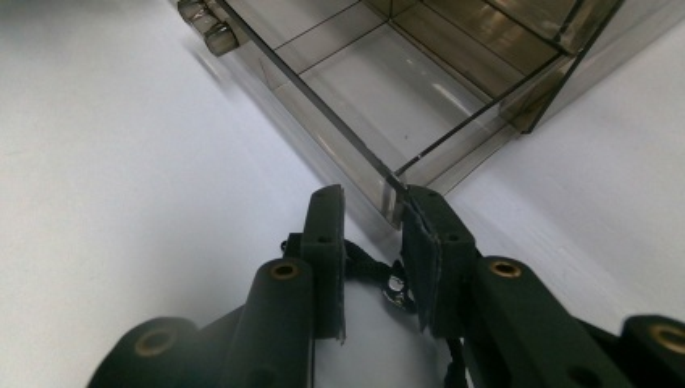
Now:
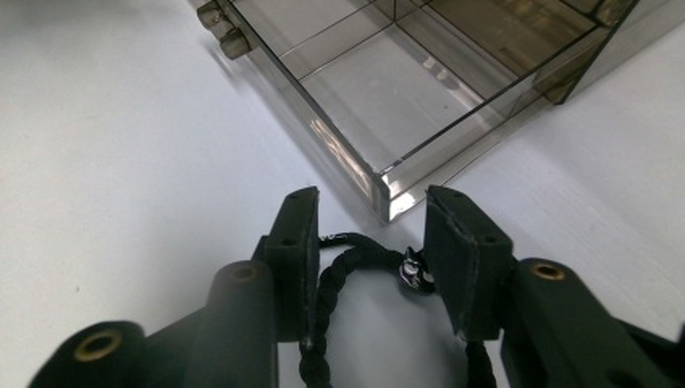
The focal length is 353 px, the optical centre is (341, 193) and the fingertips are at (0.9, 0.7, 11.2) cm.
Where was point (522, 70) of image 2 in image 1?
[497, 91]
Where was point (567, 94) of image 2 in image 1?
[536, 121]
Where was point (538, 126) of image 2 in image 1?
[504, 159]
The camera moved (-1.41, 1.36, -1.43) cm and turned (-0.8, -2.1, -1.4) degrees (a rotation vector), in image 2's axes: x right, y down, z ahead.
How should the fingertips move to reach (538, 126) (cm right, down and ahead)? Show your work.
Match in image 1: (504, 159)
Lens distortion: small
With the camera's turn undone = (504, 159) rotated by (0.8, 2.1, 1.4) degrees = (521, 158)
Disparity in y = 158 - 126 = 32 px
Pixels from centre = 158 - 193 = -35 px
Depth = (focal length * move down - pixels from centre * move ahead) / disparity = (353 * 1.36 - (-35) * (-1.43)) / 32 = (480.08 - 50.05) / 32 = 430.03 / 32 = 13.4 cm
Right of the camera = (x - centre x) * depth / focal length = (538 - 341) * 13.4 / 353 = 7.5 cm
Down from the camera = (y - centre y) * depth / focal length = (126 - 193) * 13.4 / 353 = -2.5 cm
Offset = (right, down, depth) - fingertips = (7.5, -2.5, 13.4) - (0.9, 0.7, 11.2) = (6.6, -3.2, 2.2) cm
Between the fingers? no
